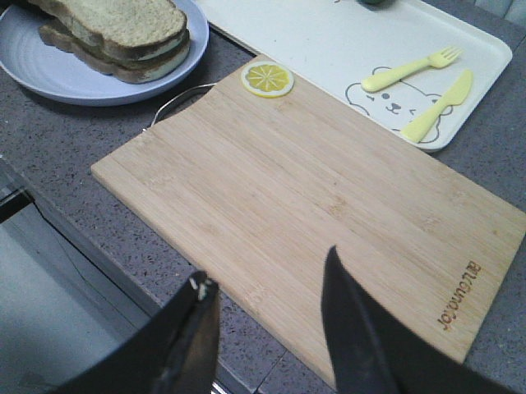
The remaining forward travel before the fingers are even with the sandwich is 33.5 centimetres.
The brown-crusted bread slice at pixel (132, 71) lies ahead of the gripper tips, along the gripper axis, by 35.2 centimetres.
For the fingers to point right at the brown-crusted bread slice at pixel (132, 71), the wrist-cam view says move up.
Compared with the jaws, the sandwich is off to the left.
Going by the hand-eye camera, the hand must shift toward the sandwich up.
With respect to the gripper tips, the lateral displacement of the brown-crusted bread slice at pixel (132, 71) is 14.2 centimetres left.
